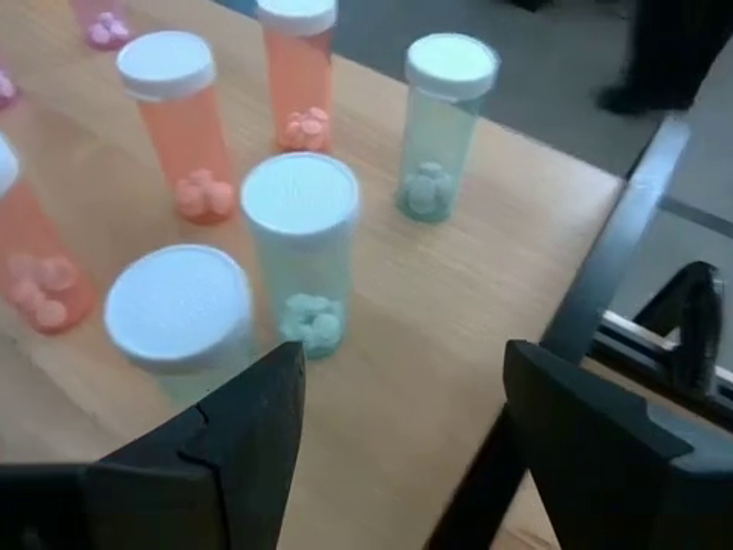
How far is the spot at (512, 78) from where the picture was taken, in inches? 78.9
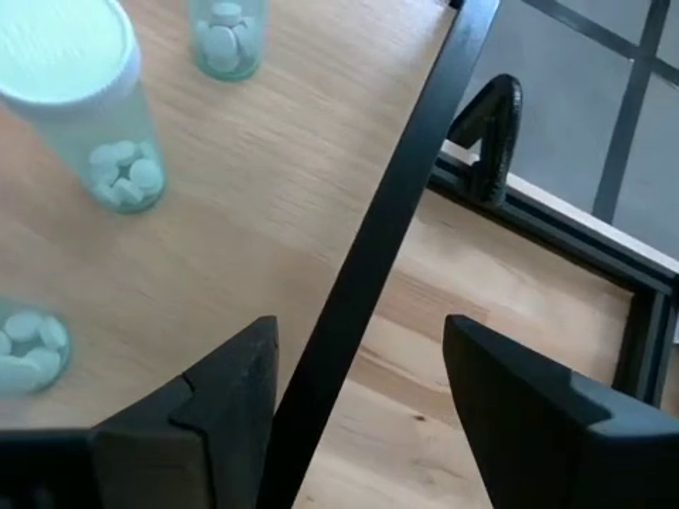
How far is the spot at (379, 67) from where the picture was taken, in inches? 13.3
